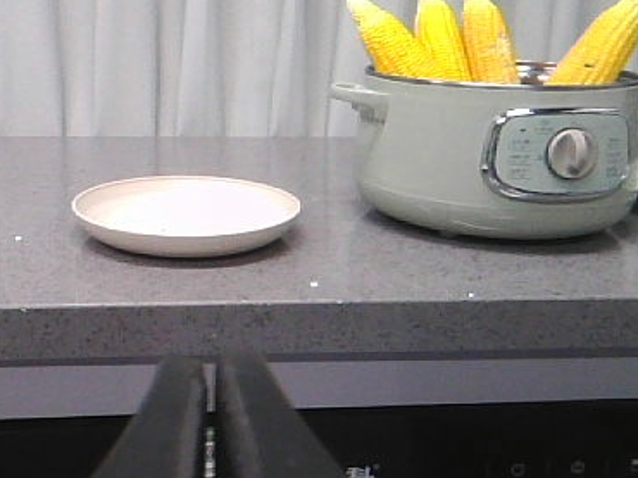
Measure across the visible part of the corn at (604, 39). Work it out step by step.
Real size ≈ 4.4 cm
Endpoints: (588, 27), (628, 58)
Size in pixels = √((628 - 588)² + (58 - 27)²) = 51 px
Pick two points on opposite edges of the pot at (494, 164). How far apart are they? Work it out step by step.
Real size ≈ 12.2 cm
Endpoints: (494, 85), (494, 237)
Size in pixels = 237 - 85 = 152 px
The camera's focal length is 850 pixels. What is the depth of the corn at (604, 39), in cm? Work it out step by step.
Depth = focal length × real size / size in pixels = 850 × 4.4 / 51 = 73.3 cm
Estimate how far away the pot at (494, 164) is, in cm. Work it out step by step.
Depth = focal length × real size / size in pixels = 850 × 12.2 / 152 = 68.2 cm
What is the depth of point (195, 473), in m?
0.09
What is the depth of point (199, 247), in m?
0.64
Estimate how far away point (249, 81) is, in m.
1.19
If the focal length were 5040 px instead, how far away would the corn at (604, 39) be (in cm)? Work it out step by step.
Depth = focal length × real size / size in pixels = 5040 × 4.4 / 51 = 434.8 cm
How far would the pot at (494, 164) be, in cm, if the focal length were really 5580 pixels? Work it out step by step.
Depth = focal length × real size / size in pixels = 5580 × 12.2 / 152 = 447.9 cm
